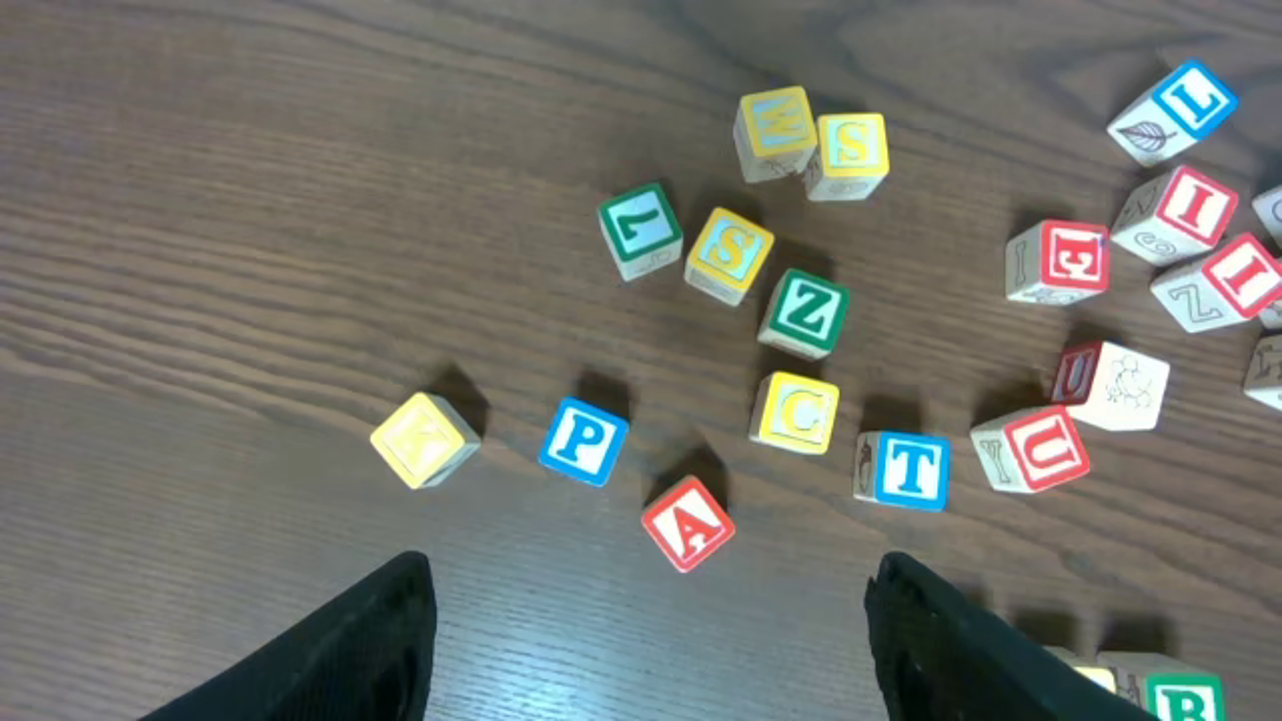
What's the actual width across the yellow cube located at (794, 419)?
3.4 cm

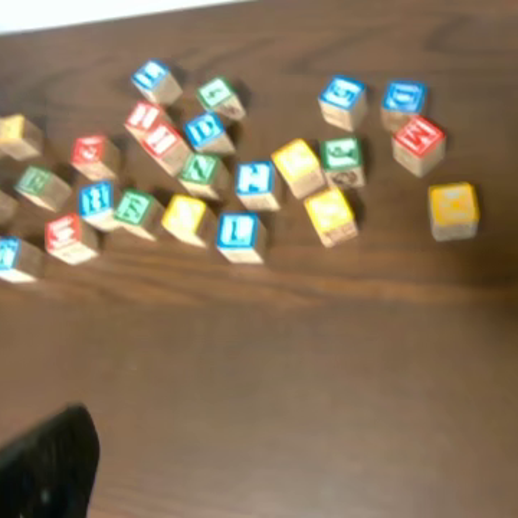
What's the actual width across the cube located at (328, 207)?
3.1 cm

